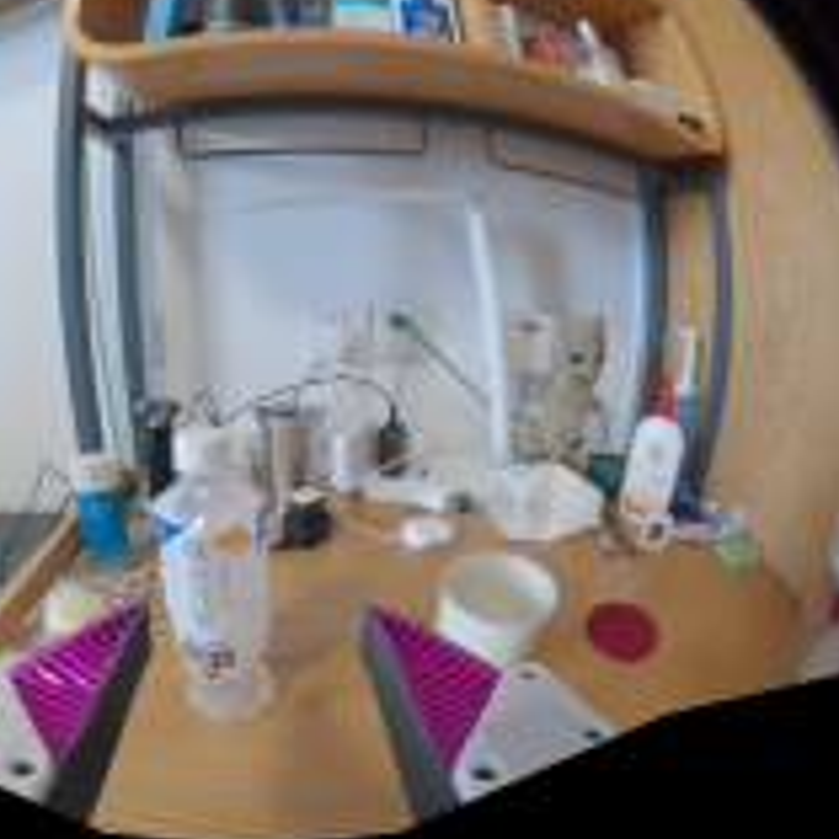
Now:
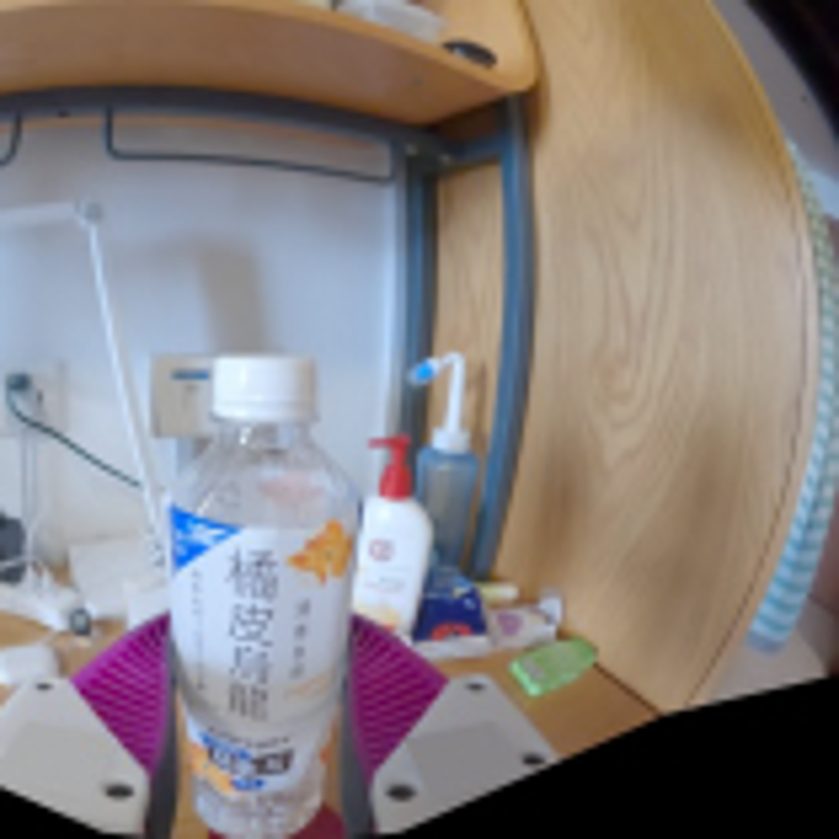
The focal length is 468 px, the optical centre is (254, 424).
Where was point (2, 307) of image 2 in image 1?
[386, 263]
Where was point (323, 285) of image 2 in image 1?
[601, 268]
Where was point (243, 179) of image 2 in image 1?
[547, 182]
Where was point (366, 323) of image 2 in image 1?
[627, 299]
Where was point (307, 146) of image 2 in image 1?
[583, 161]
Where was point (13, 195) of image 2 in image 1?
[386, 176]
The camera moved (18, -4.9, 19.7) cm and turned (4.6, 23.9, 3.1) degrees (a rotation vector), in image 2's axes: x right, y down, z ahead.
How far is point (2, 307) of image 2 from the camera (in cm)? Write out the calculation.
Same point in image 1: (386, 263)
Lens distortion: too large to triangulate
Depth ~ 44.0 cm
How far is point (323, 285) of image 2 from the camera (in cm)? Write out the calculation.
Same point in image 1: (601, 268)
Lens distortion: too large to triangulate
Depth ~ 54.7 cm
